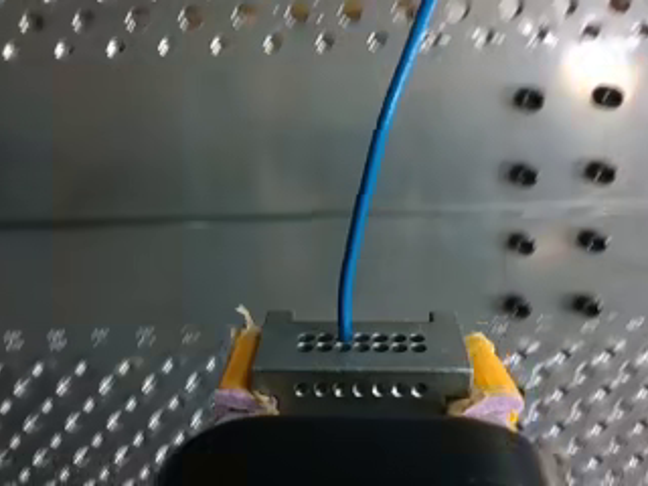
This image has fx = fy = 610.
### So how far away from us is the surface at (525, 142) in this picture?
The surface at (525, 142) lies at roughly 242 mm from the camera.

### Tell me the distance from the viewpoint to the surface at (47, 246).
As far as I can tell, the surface at (47, 246) is 267 mm from the camera.

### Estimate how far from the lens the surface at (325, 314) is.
Along the camera's viewing axis, the surface at (325, 314) is 270 mm out.

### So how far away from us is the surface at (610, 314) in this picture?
The scene depth at the surface at (610, 314) is 265 mm.

